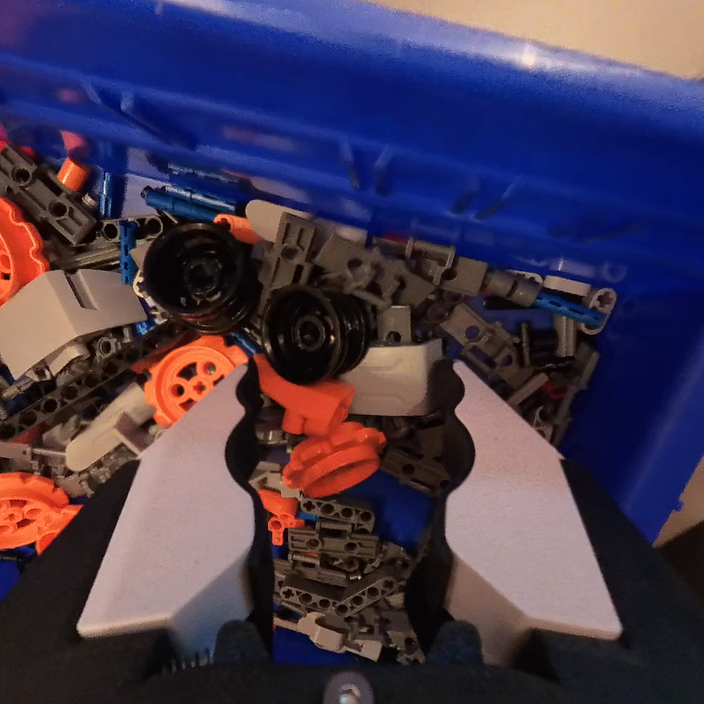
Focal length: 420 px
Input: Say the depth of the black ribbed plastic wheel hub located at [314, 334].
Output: 0.129 m
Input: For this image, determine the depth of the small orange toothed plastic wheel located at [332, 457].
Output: 0.134 m
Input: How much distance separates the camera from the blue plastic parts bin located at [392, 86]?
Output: 0.058 m
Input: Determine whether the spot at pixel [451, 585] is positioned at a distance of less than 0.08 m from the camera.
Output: yes
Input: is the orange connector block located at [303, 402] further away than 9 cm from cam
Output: yes
